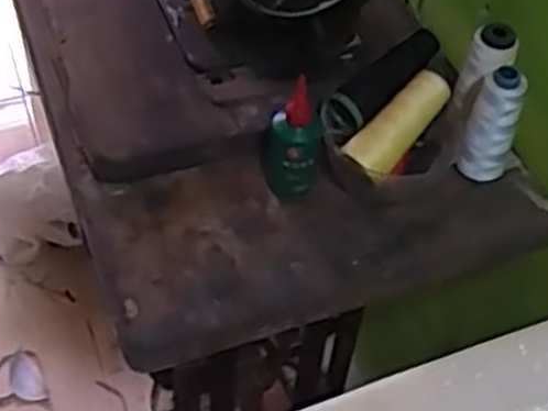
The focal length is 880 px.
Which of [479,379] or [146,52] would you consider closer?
[479,379]

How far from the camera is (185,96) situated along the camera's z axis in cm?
80.4

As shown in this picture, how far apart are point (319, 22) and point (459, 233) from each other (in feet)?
0.81

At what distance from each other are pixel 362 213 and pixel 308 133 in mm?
90

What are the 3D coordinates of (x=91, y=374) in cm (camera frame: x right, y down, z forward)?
(-29.7, 27.4, 149.3)

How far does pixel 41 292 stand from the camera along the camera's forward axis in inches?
62.66

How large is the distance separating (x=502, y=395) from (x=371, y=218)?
18.8 centimetres

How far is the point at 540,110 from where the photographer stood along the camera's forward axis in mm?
868

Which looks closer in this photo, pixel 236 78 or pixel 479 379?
pixel 479 379

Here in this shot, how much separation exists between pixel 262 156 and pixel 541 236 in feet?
0.83

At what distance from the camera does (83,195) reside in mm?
764

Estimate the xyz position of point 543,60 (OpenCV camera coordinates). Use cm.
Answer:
(26.2, -14.1, 83.0)

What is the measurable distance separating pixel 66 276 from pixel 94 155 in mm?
864

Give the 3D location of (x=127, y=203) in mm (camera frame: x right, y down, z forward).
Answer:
(-125, -3, 763)

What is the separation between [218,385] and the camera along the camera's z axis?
4.211 ft

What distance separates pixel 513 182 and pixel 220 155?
266 mm

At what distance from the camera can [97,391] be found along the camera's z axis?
1478 millimetres

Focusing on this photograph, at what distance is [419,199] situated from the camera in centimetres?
75.0

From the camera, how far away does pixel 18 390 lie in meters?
1.46

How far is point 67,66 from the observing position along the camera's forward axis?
0.82 meters
